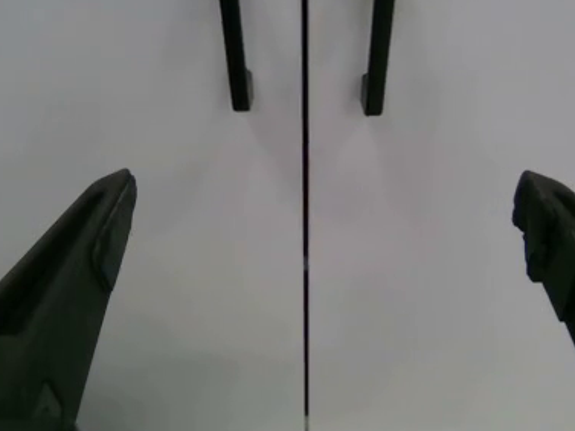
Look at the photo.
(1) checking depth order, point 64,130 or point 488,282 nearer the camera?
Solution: point 64,130
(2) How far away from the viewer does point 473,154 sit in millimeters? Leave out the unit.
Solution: 338
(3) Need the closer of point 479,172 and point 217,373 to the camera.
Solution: point 479,172
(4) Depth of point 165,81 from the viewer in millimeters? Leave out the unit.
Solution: 318
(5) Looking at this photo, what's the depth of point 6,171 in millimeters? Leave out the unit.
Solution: 371
